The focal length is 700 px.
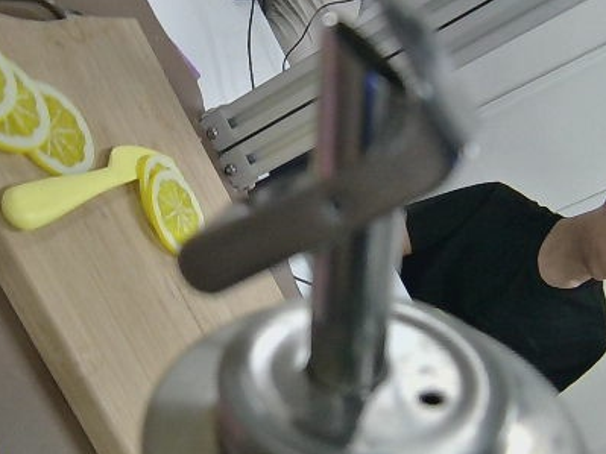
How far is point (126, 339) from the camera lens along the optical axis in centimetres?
35.7

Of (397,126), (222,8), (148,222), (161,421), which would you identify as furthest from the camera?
(222,8)

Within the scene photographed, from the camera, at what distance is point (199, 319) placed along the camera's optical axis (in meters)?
0.43

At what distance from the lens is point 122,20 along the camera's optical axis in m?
0.50

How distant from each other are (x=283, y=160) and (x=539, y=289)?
0.99 metres

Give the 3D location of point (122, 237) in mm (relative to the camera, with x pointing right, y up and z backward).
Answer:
(-102, -6, -390)

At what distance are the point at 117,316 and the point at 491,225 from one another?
3.904 feet

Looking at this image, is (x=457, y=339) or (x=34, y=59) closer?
(x=457, y=339)

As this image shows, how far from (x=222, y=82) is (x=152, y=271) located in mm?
606

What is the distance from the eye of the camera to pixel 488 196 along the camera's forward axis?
147.3 cm

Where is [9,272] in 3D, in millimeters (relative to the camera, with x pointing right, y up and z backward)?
(-135, -21, -315)

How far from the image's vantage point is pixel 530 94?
2.34 metres

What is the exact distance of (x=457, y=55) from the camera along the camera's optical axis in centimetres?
51.2

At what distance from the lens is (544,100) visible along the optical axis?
7.676ft

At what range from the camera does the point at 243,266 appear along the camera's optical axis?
0.402 ft

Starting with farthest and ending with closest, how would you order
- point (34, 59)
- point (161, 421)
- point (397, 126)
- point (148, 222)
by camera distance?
1. point (148, 222)
2. point (34, 59)
3. point (161, 421)
4. point (397, 126)

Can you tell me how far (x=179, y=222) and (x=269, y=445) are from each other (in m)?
0.33

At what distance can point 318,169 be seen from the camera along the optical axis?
12.1cm

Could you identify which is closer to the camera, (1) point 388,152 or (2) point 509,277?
(1) point 388,152

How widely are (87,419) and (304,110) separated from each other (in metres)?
0.31

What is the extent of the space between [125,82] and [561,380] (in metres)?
1.26

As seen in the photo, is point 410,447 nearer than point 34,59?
Yes

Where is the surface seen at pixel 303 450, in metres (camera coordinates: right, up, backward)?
(0.000, -0.039, -0.121)
